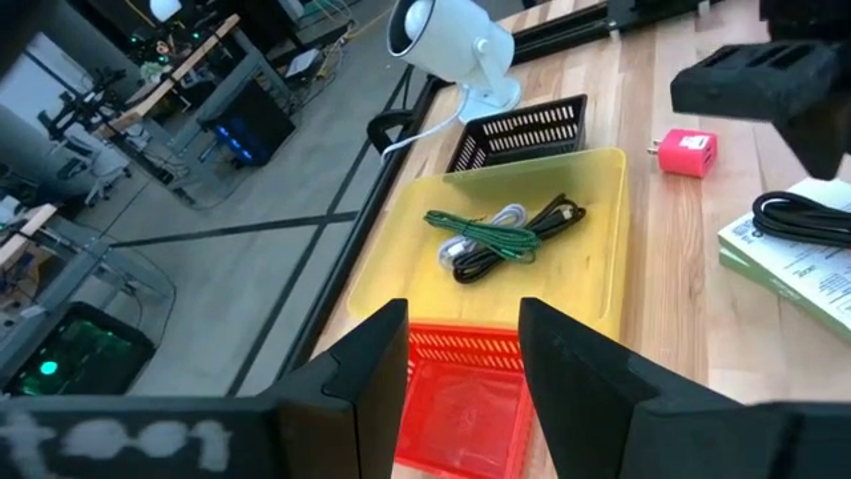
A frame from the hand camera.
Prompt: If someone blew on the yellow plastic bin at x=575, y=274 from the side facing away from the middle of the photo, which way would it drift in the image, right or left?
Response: Left.

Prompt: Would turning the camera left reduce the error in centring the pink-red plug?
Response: No.

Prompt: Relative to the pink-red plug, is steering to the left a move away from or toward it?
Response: Away from.

